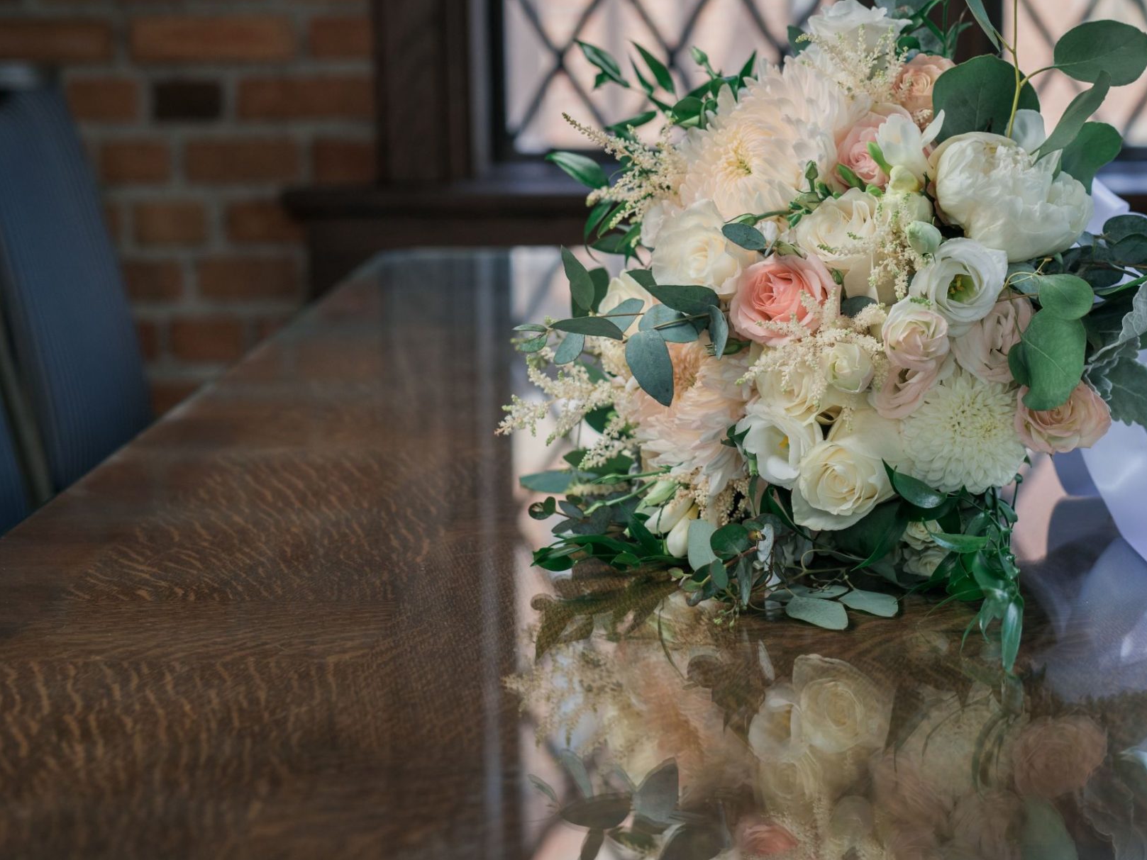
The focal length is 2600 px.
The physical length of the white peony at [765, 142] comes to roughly 12 centimeters.
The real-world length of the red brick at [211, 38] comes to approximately 20 centimeters.
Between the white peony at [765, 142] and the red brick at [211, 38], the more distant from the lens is the red brick.
